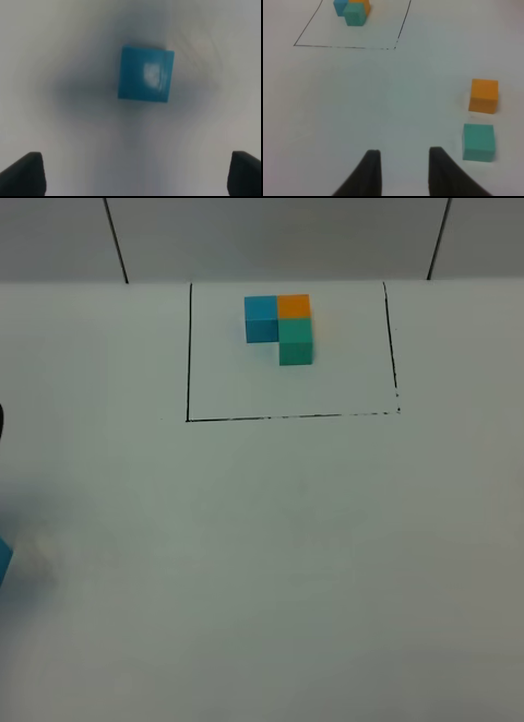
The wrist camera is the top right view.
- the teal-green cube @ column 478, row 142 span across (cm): 4.1
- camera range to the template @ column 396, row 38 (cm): 55.9
